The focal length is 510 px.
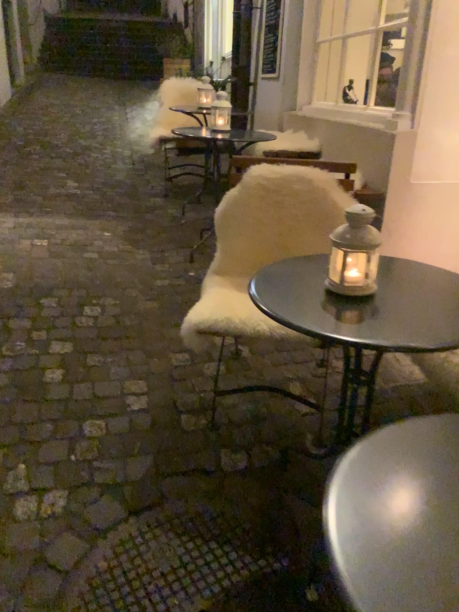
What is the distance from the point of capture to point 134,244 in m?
3.33

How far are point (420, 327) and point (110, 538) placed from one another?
1.06 m

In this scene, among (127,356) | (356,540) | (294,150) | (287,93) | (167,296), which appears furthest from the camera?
(287,93)

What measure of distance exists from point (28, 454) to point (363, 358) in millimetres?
1181

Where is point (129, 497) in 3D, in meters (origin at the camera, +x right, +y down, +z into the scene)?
(-0.31, 0.62, 1.60)

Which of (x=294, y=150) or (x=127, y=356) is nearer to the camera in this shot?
(x=127, y=356)

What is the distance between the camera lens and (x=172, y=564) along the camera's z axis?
4.62ft

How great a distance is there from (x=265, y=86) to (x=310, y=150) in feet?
5.71

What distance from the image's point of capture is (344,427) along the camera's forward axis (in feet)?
4.93

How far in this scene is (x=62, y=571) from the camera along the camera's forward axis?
1373 millimetres

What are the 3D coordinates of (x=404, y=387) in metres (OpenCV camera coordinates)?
(0.66, 0.33, 1.92)

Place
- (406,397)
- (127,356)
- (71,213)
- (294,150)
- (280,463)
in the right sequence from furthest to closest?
1. (71,213)
2. (294,150)
3. (127,356)
4. (406,397)
5. (280,463)

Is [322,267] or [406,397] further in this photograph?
[406,397]

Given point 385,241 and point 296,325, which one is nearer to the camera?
point 296,325

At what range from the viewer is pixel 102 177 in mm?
4648

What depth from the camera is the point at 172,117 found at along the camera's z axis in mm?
4344

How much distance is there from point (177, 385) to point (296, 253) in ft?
2.41

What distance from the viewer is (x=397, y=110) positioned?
8.42 ft

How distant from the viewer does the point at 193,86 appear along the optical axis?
4039 mm

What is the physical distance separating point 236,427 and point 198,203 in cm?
256

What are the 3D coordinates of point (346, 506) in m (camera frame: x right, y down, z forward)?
(0.16, 0.28, 0.68)

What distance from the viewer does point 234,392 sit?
2043 mm

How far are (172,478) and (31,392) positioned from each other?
679 millimetres
